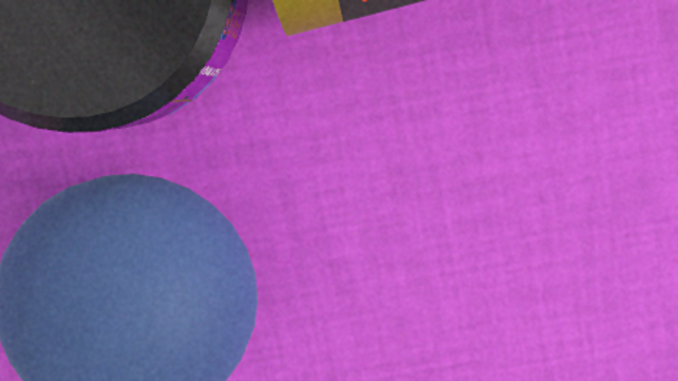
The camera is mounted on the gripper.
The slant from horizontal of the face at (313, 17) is 71°.
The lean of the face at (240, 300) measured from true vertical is 20°.
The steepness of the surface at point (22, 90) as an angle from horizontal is 0°.
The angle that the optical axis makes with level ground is 83°.
